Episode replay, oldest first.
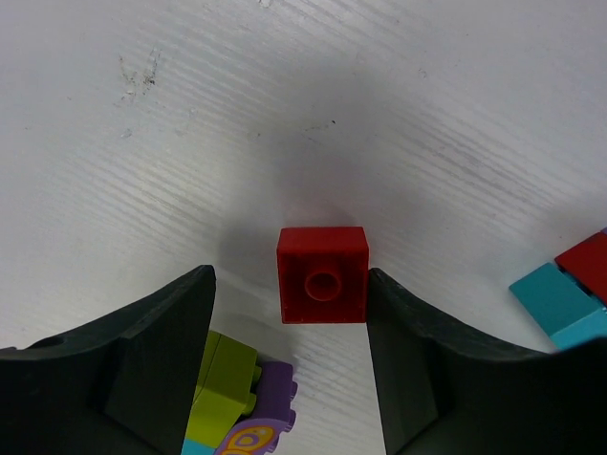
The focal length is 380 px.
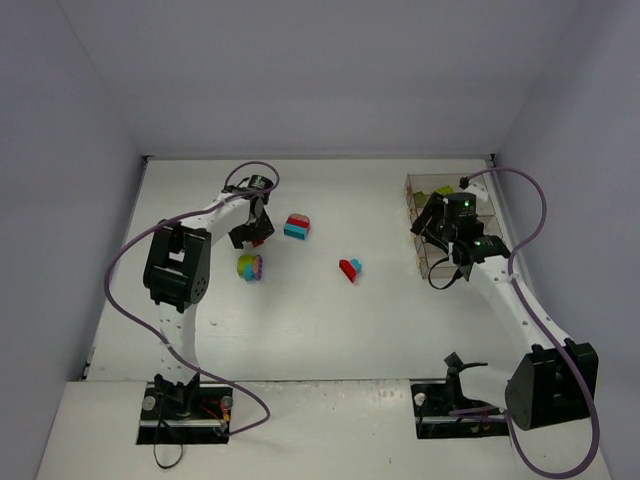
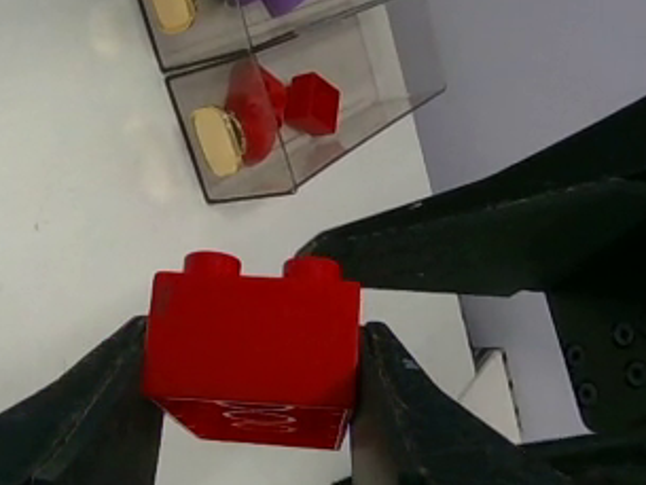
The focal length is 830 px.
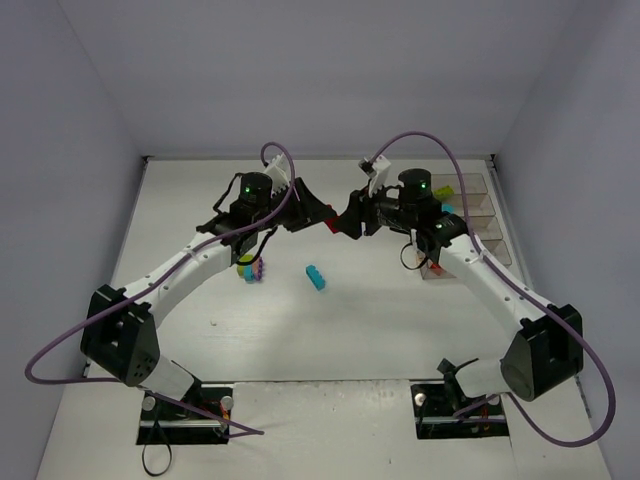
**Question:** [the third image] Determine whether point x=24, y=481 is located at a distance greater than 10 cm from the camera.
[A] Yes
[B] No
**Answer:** B

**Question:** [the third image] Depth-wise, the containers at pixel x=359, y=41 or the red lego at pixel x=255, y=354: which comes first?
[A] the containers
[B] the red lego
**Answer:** B

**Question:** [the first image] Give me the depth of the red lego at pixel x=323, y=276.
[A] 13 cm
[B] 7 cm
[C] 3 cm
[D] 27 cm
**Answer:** A

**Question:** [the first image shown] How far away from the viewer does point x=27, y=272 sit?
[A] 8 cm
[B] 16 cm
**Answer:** B

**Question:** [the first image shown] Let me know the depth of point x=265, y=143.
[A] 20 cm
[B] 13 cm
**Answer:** B

